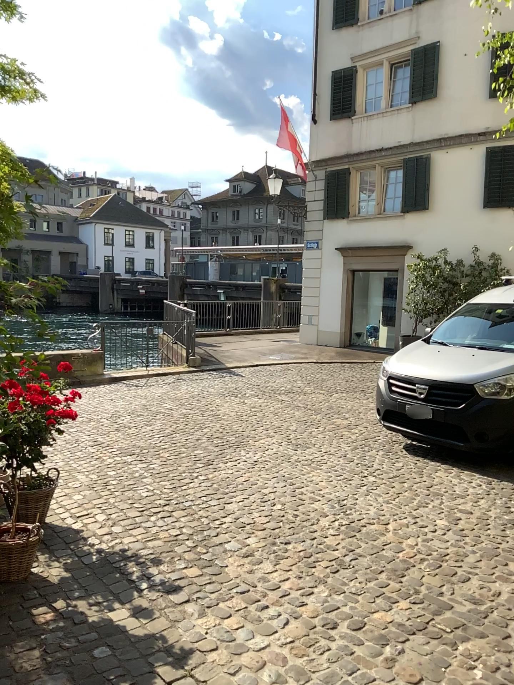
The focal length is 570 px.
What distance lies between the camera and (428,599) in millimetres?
2889

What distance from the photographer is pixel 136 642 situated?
254cm

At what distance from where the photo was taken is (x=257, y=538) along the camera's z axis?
360 cm

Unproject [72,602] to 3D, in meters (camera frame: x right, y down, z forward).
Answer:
(-0.94, 1.32, 2.87)

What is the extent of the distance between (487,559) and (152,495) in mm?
2374

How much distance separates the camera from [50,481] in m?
3.36

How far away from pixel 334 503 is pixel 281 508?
16.4 inches

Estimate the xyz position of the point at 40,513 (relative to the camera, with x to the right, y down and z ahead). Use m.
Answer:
(-1.26, 1.00, 3.30)

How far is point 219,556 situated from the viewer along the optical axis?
11.0 feet

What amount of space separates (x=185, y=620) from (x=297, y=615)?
1.75ft

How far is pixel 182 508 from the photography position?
408cm

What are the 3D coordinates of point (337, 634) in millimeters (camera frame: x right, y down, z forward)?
(357, 1325, 2566)

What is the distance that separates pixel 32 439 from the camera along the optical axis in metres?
3.18

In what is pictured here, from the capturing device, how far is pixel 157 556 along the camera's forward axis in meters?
3.35

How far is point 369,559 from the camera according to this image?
10.9ft
